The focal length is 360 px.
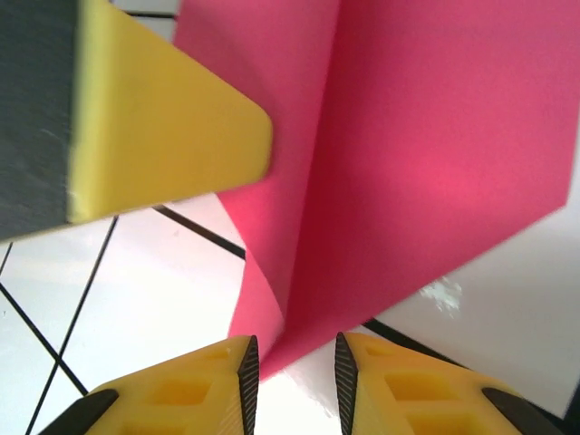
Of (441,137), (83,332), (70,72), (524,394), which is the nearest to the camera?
(70,72)

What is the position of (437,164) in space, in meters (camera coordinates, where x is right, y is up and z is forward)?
(0.047, 0.018, 0.114)

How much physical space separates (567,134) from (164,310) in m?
0.161

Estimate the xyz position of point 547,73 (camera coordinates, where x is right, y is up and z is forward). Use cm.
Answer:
(7.5, 4.3, 10.3)

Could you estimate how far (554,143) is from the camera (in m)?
0.099

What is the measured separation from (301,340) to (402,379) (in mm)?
58

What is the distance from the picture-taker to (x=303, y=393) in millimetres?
121

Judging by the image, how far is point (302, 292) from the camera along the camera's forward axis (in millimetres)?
129

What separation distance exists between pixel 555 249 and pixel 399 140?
0.182 ft

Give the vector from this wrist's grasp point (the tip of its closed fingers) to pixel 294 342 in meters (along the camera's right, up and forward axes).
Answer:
(-0.001, -0.008, 0.033)

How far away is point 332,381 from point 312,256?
42 mm

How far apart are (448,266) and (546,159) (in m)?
0.040

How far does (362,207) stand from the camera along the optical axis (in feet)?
0.405

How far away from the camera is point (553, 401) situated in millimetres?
89

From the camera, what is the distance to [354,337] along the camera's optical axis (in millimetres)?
84

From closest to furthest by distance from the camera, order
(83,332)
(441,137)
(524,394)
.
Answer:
1. (524,394)
2. (441,137)
3. (83,332)

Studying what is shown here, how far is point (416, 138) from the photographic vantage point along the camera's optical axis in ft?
0.390

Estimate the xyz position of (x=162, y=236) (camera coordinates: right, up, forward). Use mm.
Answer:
(-61, -7, 171)

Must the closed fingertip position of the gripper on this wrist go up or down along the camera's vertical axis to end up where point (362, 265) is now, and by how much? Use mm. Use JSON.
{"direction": "up", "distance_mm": 20}

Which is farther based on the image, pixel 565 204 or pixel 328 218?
pixel 328 218

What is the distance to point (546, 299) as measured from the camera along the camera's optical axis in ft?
0.306

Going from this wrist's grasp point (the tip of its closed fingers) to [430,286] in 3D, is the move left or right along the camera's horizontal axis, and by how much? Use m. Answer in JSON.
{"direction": "right", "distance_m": 0.040}

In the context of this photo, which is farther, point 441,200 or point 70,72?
point 441,200

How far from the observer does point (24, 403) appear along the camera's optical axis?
20.2 centimetres

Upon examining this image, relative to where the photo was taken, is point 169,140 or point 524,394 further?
point 524,394

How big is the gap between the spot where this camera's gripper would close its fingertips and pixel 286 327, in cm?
3.6

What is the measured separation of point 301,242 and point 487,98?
7.7 centimetres
